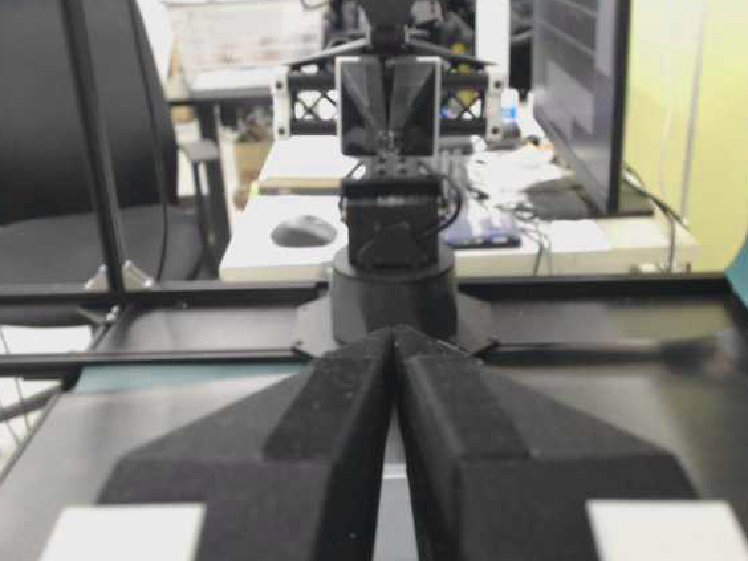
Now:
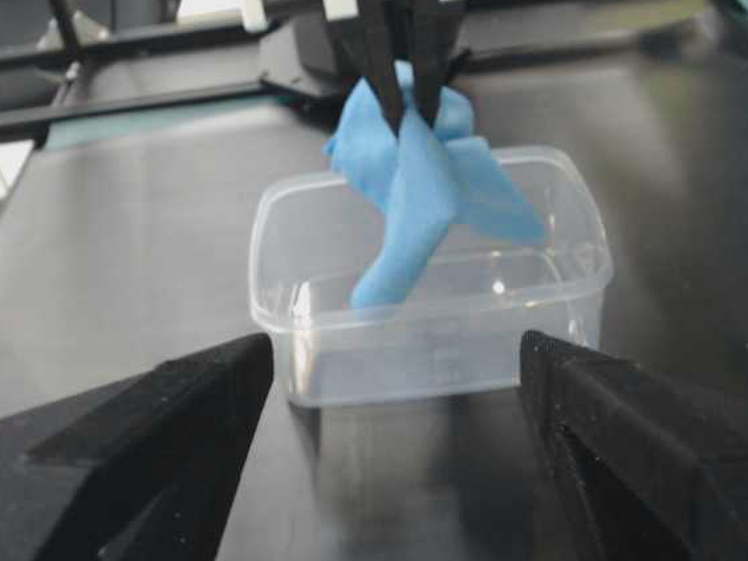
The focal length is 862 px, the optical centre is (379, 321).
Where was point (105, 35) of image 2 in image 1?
[150, 283]
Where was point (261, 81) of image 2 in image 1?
[294, 349]
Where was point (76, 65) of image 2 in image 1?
[117, 309]
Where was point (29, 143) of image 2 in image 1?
[58, 384]
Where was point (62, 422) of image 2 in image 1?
on the gripper
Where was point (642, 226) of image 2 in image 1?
hidden
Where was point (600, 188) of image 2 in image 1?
hidden
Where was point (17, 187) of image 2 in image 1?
[39, 428]
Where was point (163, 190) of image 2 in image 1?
hidden
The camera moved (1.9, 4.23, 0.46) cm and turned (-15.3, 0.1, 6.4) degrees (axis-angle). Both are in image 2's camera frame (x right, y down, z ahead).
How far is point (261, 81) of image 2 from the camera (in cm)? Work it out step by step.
In image 1: (294, 349)
Lens distortion: small
Without the rotation = (294, 349) rotated by (15.3, -0.1, -6.4) degrees = (281, 125)
Parallax in y = 125 − 81 = 44 px
Pixels from centre = 125 − 321 = -196 px
Depth = (focal length × move down − pixels from centre × move ahead) ÷ parallax = (862 × 4.23 − (-196) × 0.46) ÷ 44 = (3646.26 − (-90.16)) ÷ 44 = 3736.42 ÷ 44 = 84.9 cm
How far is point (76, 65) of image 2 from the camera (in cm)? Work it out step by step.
In image 1: (117, 309)
Lens distortion: small
Without the rotation = (117, 309) rotated by (15.3, -0.1, -6.4) degrees = (93, 104)
Parallax in y = 104 − 65 = 39 px
Pixels from centre = 104 − 321 = -217 px
Depth = (focal length × move down − pixels from centre × move ahead) ÷ parallax = (862 × 4.23 − (-217) × 0.46) ÷ 39 = (3646.26 − (-99.82)) ÷ 39 = 3746.08 ÷ 39 = 96.1 cm
